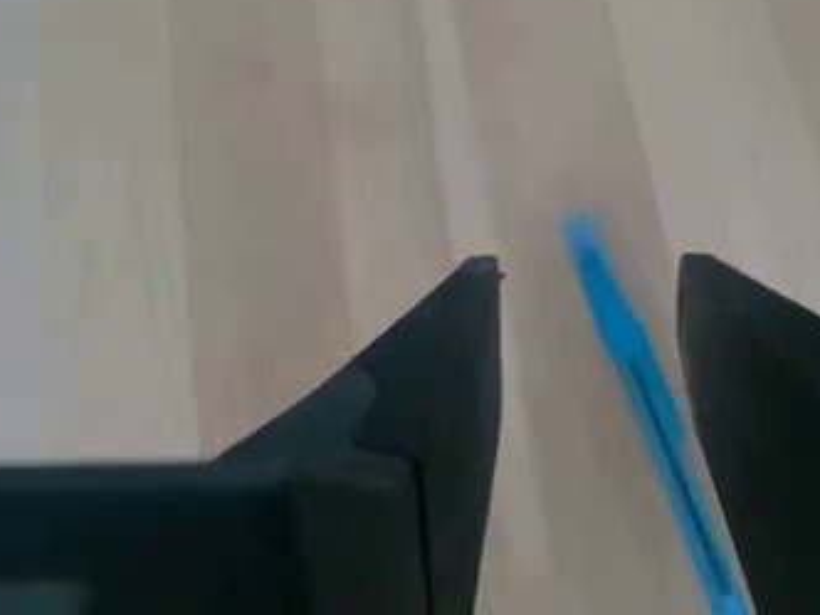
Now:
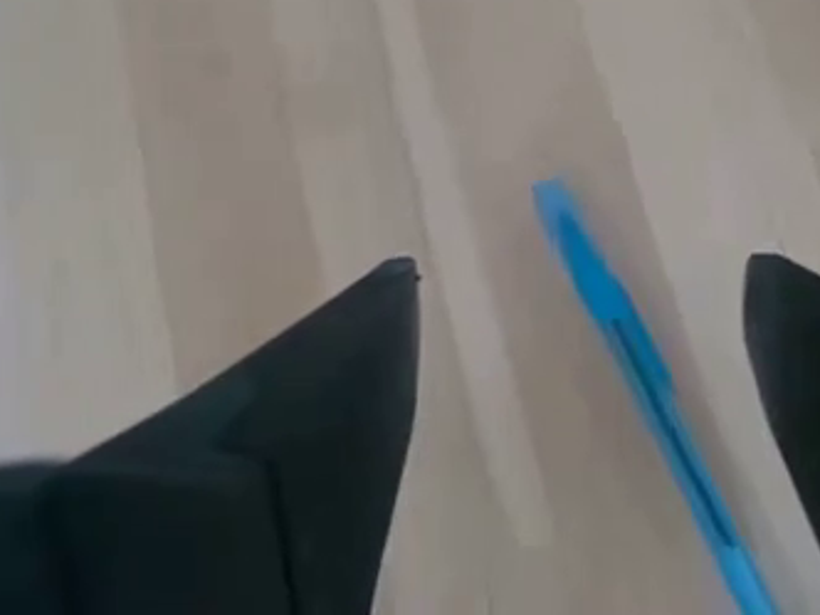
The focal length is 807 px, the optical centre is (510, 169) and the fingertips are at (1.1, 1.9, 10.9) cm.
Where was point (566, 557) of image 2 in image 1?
[563, 590]
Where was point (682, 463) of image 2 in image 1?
[688, 508]
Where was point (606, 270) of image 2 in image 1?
[626, 309]
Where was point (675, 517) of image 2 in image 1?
[674, 562]
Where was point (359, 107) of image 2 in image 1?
[396, 123]
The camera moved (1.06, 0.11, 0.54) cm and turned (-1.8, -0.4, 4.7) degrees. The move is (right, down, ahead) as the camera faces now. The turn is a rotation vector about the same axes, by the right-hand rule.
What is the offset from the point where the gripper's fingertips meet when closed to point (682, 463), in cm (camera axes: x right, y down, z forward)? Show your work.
In image 1: (688, 508)
Lens distortion: small
Corrected for the turn = (688, 508) rotated by (1.8, 0.4, -4.7) degrees = (718, 463)
Parallax in x = 718 - 682 = 36 px
Pixels from centre = 718 - 510 = 208 px
Depth = (focal length · move right - pixels from centre · move ahead) / parallax = (807 · 1.06 - 208 · 0.54) / 36 = (855.42 - 112.32) / 36 = 743.1 / 36 = 20.6 cm
Right of the camera = (x - centre x) · depth / focal length = (682 - 510) · 20.6 / 807 = 4.4 cm
Down from the camera = (y - centre y) · depth / focal length = (463 - 169) · 20.6 / 807 = 7.5 cm
Offset = (right, down, depth) - fingertips = (4.4, 7.5, 20.6) - (1.1, 1.9, 10.9) = (3.3, 5.6, 9.7) cm
Would the fingertips close on that exact spot? no
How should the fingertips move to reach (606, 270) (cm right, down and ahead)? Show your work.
In image 1: (626, 309)
Lens distortion: small
Corrected for the turn = (626, 309) rotated by (1.8, 0.4, -4.7) degrees = (641, 273)
Parallax in x = 641 - 606 = 35 px
Pixels from centre = 641 - 510 = 131 px
Depth = (focal length · move right - pixels from centre · move ahead) / parallax = (807 · 1.06 - 131 · 0.54) / 35 = (855.42 - 70.74) / 35 = 784.68 / 35 = 22.4 cm
Right of the camera = (x - centre x) · depth / focal length = (606 - 510) · 22.4 / 807 = 2.7 cm
Down from the camera = (y - centre y) · depth / focal length = (270 - 169) · 22.4 / 807 = 2.8 cm
Offset = (right, down, depth) - fingertips = (2.7, 2.8, 22.4) - (1.1, 1.9, 10.9) = (1.6, 0.9, 11.5) cm
Would the fingertips close on that exact spot? no
